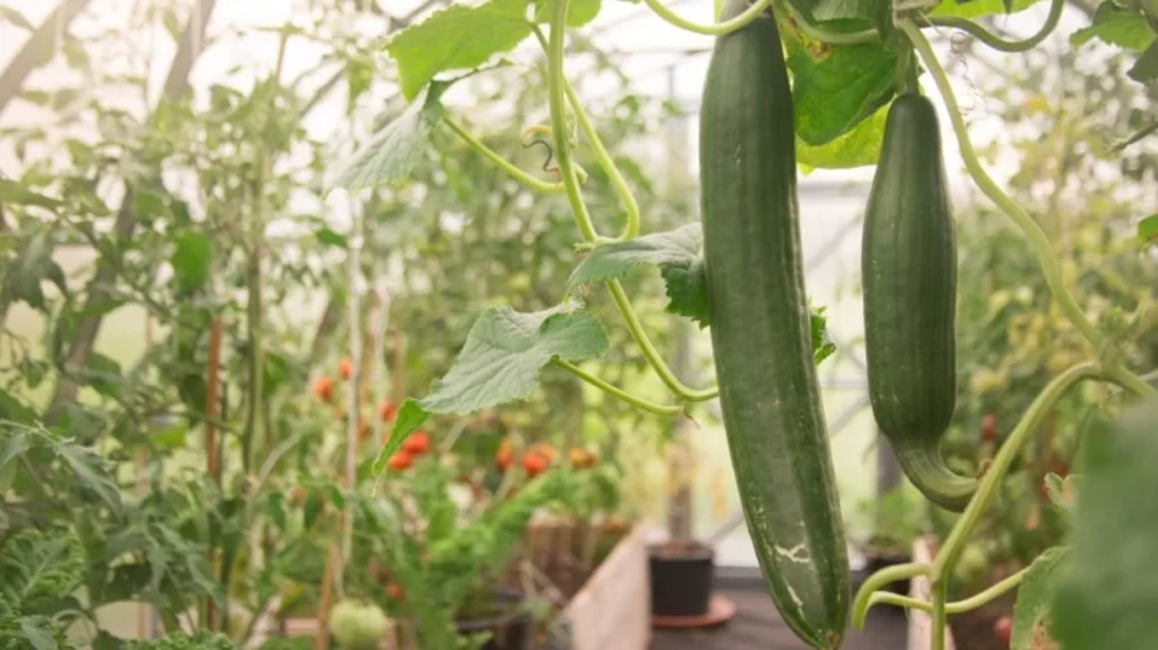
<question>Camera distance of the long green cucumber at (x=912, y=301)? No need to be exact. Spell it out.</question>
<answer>Nine hundred fifteen millimetres.</answer>
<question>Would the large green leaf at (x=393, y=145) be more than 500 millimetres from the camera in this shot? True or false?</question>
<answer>True.</answer>
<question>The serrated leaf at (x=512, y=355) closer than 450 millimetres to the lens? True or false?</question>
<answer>False.</answer>
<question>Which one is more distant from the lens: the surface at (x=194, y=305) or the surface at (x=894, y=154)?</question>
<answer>The surface at (x=194, y=305).</answer>
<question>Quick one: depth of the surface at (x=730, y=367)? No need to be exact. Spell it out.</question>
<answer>Nine hundred nine millimetres.</answer>
